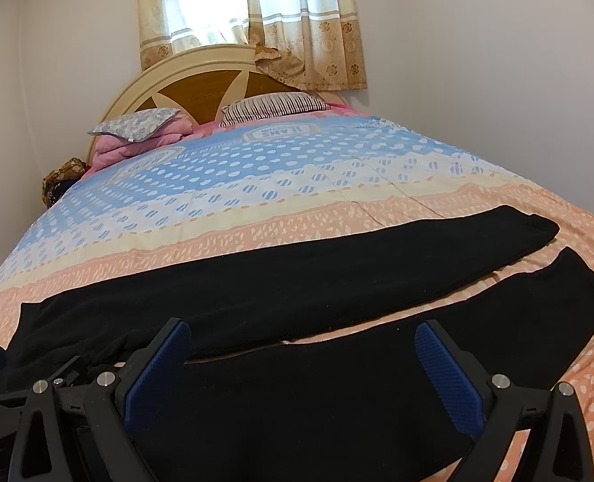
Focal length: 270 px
How far into the scene is the pants located at <298, 291>, counting from the camera in inches?
Answer: Depth: 10 inches.
How far into the scene is the bedspread located at <254, 184>, counting from the camera in inches?
Answer: Depth: 22 inches.
How far into the scene is the spot at pixel <342, 440>, counting from the camera in inches?
Answer: Depth: 6 inches.
How far into the scene is the spot at pixel <208, 98>, counting from the camera in inches?
Answer: Depth: 60 inches.
How far into the scene is the spot at pixel <443, 145>, counting from the camera in inches?
Answer: Depth: 27 inches.
How far into the scene is the spot at pixel <511, 226>, counting from the camera in inches?
Answer: Depth: 12 inches.
